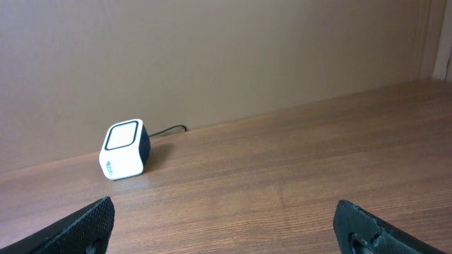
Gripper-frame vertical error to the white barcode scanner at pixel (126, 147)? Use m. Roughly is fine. 0.17 down
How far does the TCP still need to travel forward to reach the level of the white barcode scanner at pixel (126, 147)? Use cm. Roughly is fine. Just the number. 35
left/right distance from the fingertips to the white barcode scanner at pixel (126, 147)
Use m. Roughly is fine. 0.21 to the left
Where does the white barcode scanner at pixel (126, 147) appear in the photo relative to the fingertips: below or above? above
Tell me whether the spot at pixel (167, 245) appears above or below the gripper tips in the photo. below
